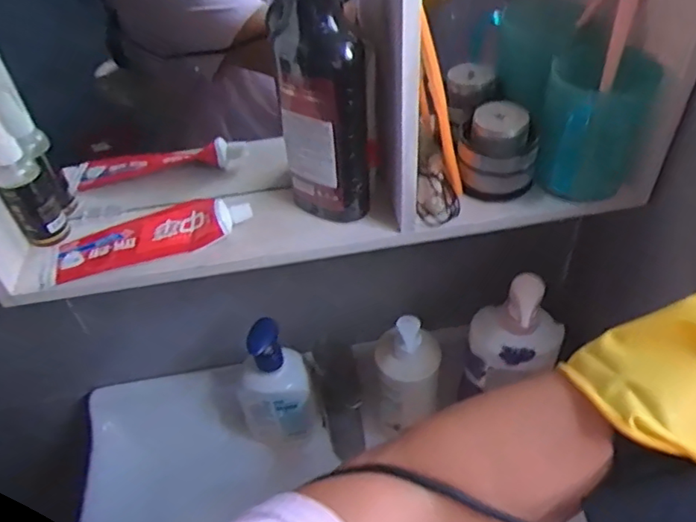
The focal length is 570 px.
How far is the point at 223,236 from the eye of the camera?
0.489m

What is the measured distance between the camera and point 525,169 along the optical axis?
0.487 m

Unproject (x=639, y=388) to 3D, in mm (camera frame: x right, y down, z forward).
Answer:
(144, 63, 279)

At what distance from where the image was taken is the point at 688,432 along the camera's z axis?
0.871 feet

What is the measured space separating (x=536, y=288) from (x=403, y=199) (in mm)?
156

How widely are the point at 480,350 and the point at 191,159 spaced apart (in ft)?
1.111

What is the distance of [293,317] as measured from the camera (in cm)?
68.2

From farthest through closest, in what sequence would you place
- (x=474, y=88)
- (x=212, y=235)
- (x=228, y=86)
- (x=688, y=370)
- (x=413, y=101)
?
(x=228, y=86) > (x=474, y=88) > (x=212, y=235) > (x=413, y=101) > (x=688, y=370)

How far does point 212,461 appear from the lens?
0.727 metres

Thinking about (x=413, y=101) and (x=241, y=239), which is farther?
(x=241, y=239)

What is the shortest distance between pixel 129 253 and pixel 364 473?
0.289 metres

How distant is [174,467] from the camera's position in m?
0.723

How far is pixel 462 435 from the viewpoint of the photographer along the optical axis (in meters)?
0.314

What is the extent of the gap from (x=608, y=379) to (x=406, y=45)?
235 millimetres

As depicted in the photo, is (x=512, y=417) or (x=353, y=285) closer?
(x=512, y=417)

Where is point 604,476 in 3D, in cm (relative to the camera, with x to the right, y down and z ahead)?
(13.1, 11.0, 29.0)

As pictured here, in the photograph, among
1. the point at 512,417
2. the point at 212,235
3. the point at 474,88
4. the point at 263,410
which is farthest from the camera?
the point at 263,410

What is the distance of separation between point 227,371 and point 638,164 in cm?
51.9

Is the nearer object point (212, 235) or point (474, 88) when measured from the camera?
point (212, 235)

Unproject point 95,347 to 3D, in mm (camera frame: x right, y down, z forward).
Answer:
(-266, 91, 596)

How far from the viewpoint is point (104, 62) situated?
1219mm

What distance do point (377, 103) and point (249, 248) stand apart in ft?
0.529

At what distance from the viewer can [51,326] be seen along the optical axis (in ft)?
1.719
